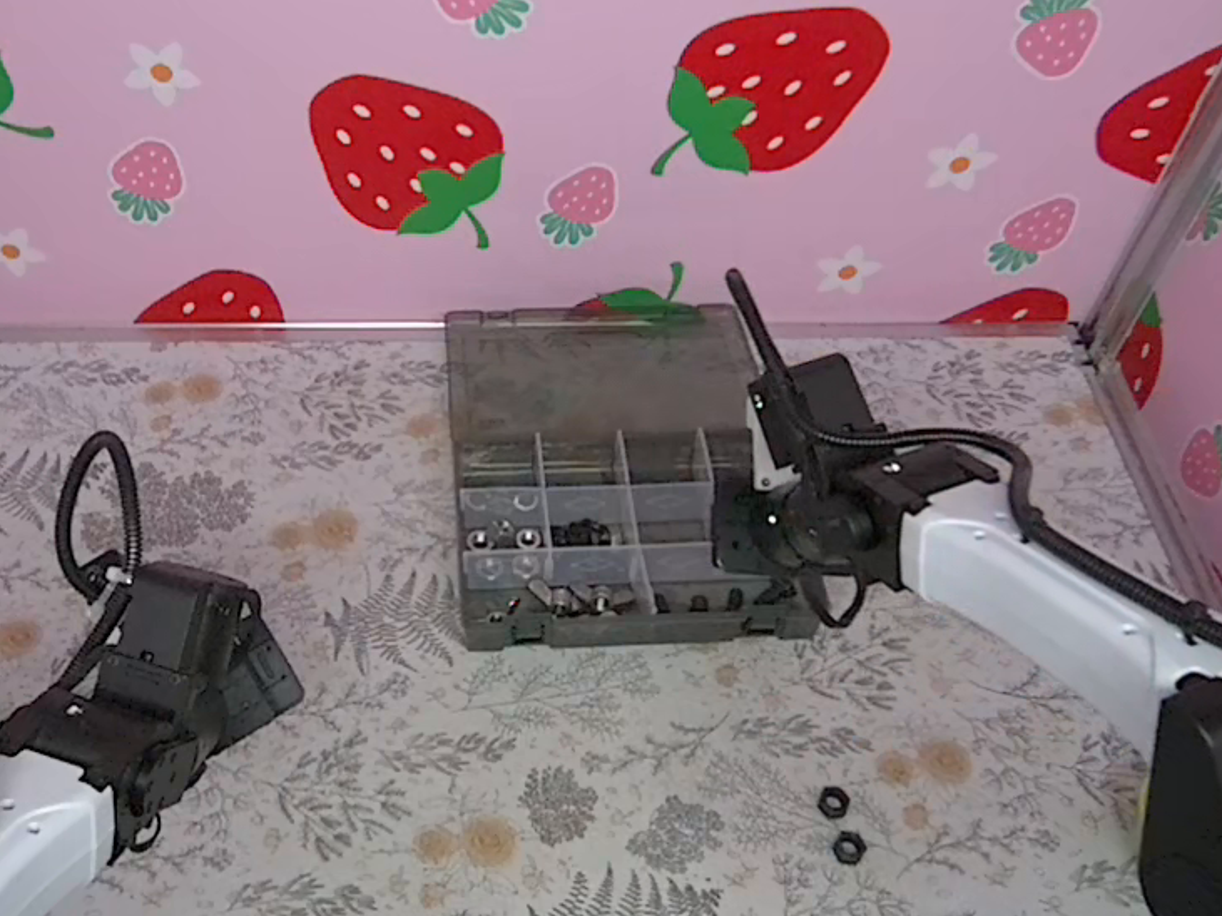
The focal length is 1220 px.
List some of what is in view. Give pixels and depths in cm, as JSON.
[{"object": "silver wing nuts in box", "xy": [565, 604], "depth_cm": 102.0}, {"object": "grey plastic compartment organizer box", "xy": [540, 407], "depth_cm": 117.0}]
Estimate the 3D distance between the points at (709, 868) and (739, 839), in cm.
3.3
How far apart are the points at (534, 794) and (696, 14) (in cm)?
65.1
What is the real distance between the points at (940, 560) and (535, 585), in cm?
43.6
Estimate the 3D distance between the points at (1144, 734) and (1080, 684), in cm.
4.0
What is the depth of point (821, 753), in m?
0.948
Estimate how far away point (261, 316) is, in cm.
126.2
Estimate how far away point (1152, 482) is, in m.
1.178
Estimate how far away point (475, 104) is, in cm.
107.6
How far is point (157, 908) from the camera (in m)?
0.878
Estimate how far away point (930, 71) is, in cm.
105.5
